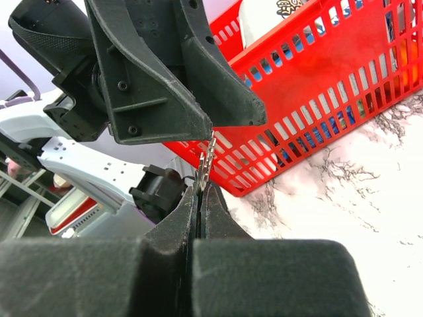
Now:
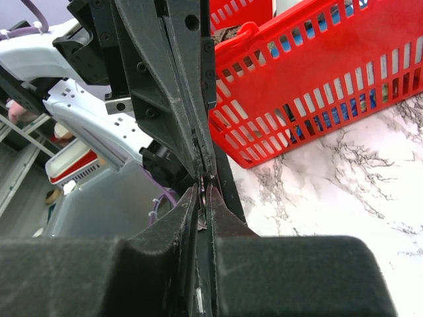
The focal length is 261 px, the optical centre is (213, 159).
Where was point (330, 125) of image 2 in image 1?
[314, 144]
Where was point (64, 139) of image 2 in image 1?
[63, 187]
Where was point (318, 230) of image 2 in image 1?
hidden
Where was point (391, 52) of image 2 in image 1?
[358, 70]
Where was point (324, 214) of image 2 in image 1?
[320, 235]
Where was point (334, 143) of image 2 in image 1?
[321, 162]
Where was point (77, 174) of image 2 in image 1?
[77, 222]
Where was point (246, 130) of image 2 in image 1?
[232, 159]
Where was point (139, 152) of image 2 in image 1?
[129, 192]
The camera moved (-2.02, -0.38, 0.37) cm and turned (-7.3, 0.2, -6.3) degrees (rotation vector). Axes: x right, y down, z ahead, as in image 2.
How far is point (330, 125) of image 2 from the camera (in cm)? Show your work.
Same point in image 1: (314, 144)
Lens distortion: small
Without the rotation = (314, 144) rotated by (7.3, -0.2, 6.3) degrees = (317, 122)
Shift in x = 317 - 330 = -13 px
Pixels from centre = 317 - 213 = 104 px
Depth = (focal length × move right - pixels from centre × move ahead) / shift = (261 × (-2.02) - 104 × 0.37) / (-13) = (-527.22 - 38.48) / (-13) = -565.7 / (-13) = 43.5 cm
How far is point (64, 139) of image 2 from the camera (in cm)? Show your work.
Same point in image 1: (63, 187)
Lens distortion: small
Without the rotation = (63, 187) rotated by (7.3, -0.2, 6.3) degrees = (62, 137)
Shift in x = 62 - 64 = -2 px, too small to triangulate
Depth ≈ 223.5 cm
